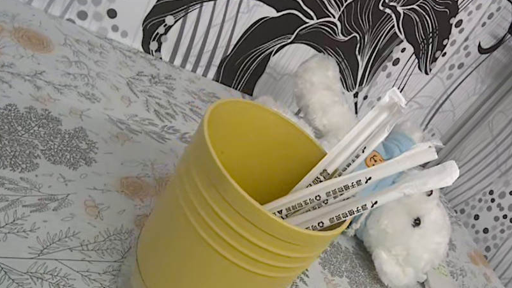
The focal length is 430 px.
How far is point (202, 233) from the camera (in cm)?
25.4
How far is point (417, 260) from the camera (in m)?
0.528
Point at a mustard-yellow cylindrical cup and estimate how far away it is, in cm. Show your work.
Location: (223, 257)
Endpoints: (159, 198), (296, 275)
Size in the image = √((296 - 159)² + (275 - 198)²) = 157 px
Physical size ≈ 9.8 cm
Distance from the camera = focal length × physical size / size in the image = 430 × 9.8 / 157 = 26.8 cm
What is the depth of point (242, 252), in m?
0.253
